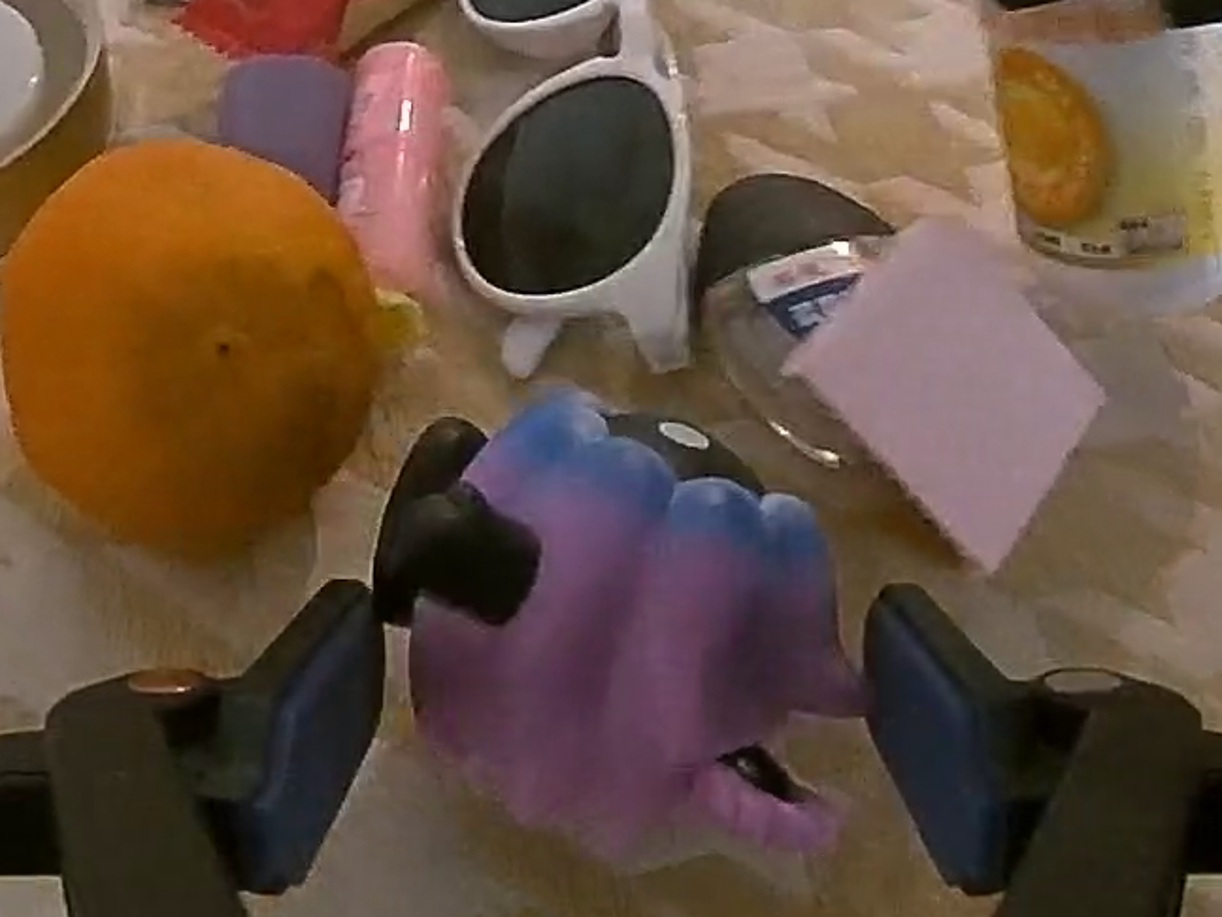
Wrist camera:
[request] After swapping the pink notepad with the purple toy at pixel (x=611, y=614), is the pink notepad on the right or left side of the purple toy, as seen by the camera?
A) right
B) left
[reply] B) left
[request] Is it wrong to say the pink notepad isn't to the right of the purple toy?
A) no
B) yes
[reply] B) yes
